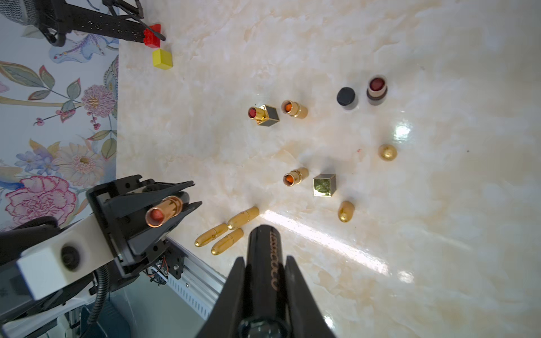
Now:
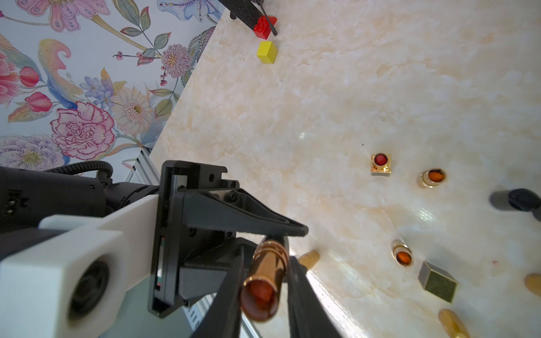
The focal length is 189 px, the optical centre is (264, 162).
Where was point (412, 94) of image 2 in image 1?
[272, 45]
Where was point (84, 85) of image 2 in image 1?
[20, 162]
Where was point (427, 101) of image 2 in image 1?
[284, 46]
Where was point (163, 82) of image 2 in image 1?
[96, 125]
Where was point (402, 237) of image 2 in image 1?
[302, 164]
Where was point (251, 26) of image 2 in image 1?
[141, 41]
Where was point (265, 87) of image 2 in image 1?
[174, 90]
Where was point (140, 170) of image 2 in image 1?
hidden
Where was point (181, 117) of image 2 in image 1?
[124, 149]
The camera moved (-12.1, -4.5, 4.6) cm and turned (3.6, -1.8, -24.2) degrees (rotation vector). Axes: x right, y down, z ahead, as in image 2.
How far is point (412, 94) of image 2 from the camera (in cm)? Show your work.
Same point in image 1: (272, 45)
Lens distortion: small, but non-square pixels can throw off triangulation
Estimated depth ≈ 27.0 cm
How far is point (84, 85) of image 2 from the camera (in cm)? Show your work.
Same point in image 1: (20, 162)
Lens distortion: small, but non-square pixels can throw off triangulation
Estimated depth ≈ 46.3 cm
